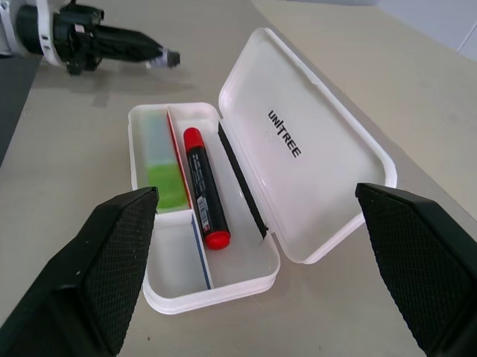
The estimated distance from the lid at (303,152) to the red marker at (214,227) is 7.6 centimeters.
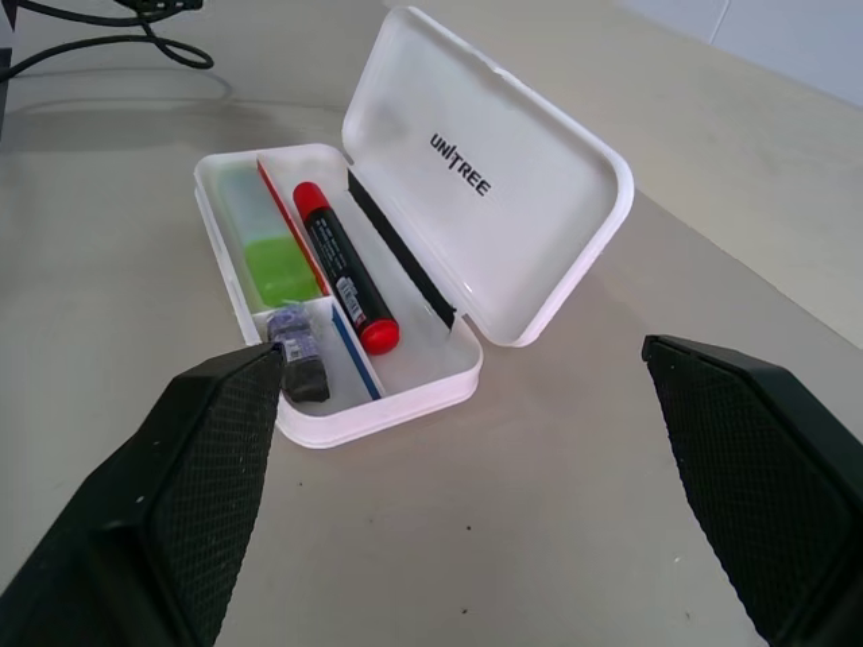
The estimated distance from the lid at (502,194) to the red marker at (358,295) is 7.3 centimeters.
